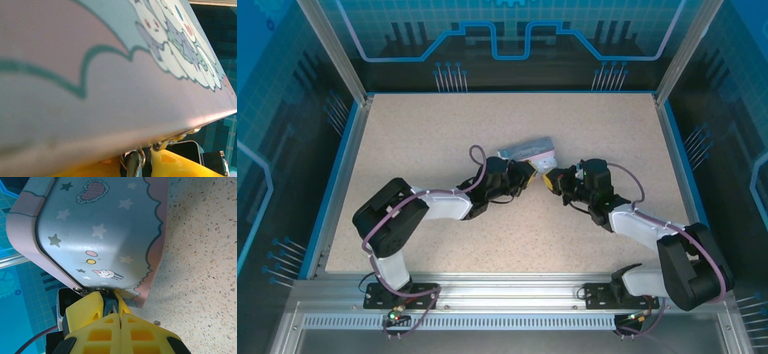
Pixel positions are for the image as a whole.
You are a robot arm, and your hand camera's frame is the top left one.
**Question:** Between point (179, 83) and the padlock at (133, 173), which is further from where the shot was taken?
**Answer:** point (179, 83)

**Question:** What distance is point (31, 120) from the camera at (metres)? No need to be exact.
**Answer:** 0.04

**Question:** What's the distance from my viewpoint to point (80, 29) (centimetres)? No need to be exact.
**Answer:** 6

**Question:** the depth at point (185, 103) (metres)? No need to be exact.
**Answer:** 0.09

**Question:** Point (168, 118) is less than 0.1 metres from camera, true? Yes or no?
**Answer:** Yes.

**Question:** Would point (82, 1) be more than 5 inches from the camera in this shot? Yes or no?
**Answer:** No.

